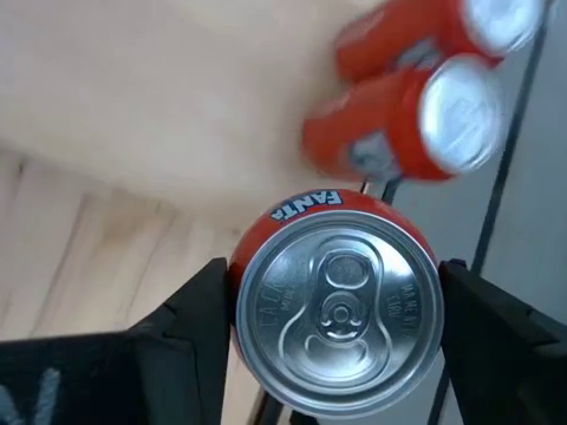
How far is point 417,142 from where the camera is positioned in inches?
7.21

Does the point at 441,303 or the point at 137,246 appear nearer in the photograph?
the point at 441,303

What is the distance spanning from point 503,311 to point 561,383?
1.9cm

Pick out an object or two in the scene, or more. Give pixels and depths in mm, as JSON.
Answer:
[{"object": "orange can", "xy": [336, 300], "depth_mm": 97}]

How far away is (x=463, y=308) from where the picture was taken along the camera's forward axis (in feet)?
0.279

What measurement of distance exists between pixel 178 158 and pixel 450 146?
164mm

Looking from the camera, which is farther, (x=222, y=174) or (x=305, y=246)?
(x=222, y=174)

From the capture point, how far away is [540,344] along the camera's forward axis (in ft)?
0.204

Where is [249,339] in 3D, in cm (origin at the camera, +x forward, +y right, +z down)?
(9.7, -0.8, 3.2)

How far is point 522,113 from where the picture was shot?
64.95 inches

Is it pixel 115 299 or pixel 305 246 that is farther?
pixel 115 299

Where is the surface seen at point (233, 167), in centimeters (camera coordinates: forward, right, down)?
(26.6, -3.4, -3.1)

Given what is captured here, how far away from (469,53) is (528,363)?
179 mm

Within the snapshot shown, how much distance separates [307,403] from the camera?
0.096 meters

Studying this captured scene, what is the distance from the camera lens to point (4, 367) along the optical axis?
0.041m

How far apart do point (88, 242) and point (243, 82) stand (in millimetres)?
170

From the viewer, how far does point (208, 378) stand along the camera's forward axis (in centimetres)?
7.8

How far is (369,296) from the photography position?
9.6 cm
